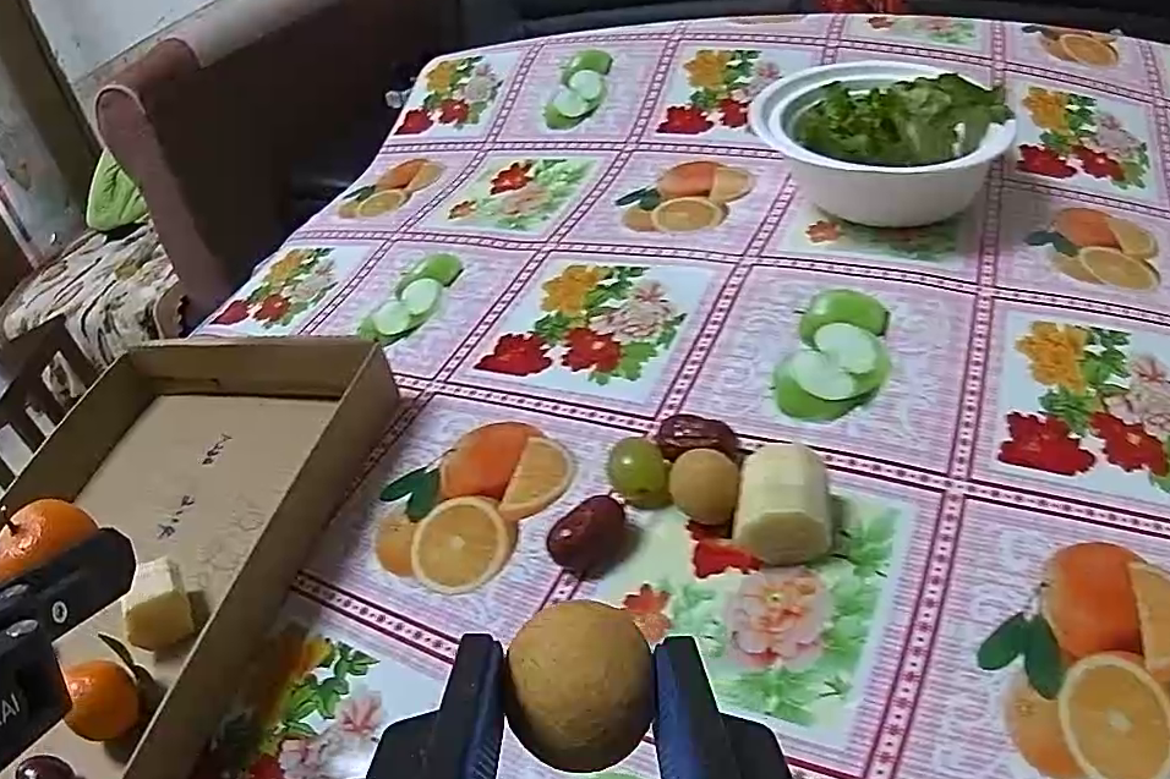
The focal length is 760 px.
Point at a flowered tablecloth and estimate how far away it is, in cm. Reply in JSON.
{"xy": [1104, 380], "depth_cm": 26.1}
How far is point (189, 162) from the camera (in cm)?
122.3
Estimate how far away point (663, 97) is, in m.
0.503
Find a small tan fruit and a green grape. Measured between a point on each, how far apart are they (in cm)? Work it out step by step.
Small tan fruit: pixel (703, 484), depth ≈ 26.1 cm
Green grape: pixel (639, 470), depth ≈ 27.9 cm
Offset across the image ≈ 2.1 cm
Depth offset = 27.9 - 26.1 = 1.8 cm
Total distance = √(offset across the image² + depth offset²) = √(2.1² + 1.8²) = 2.8 cm
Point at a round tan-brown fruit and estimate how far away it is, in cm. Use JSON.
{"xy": [580, 684], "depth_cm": 10.7}
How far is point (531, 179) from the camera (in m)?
0.505
